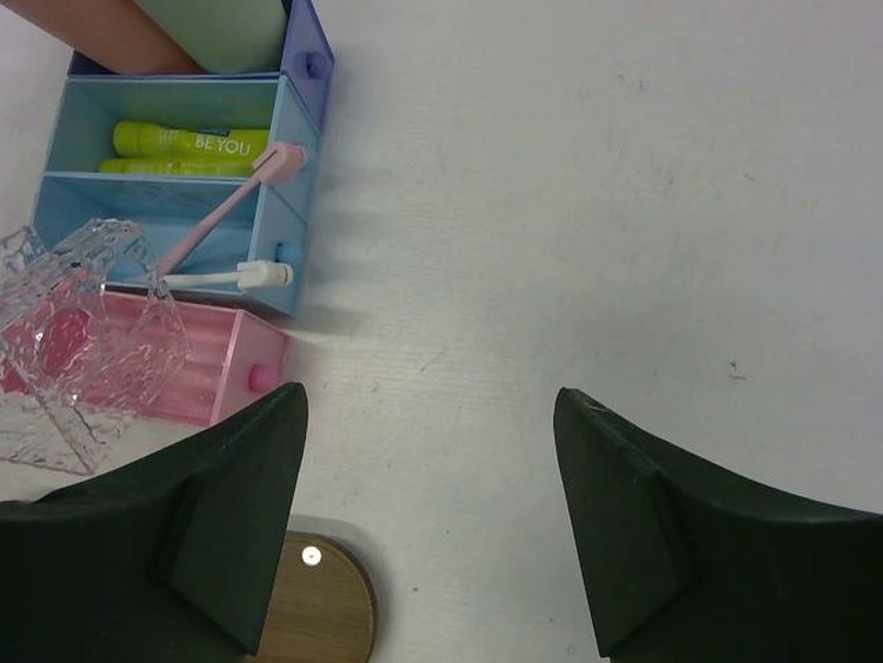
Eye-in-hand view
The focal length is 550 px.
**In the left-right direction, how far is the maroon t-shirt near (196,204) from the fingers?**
I don't see any maroon t-shirt in this image.

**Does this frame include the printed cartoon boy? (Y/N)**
N.

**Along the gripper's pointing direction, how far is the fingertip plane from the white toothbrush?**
Estimated 155 mm.

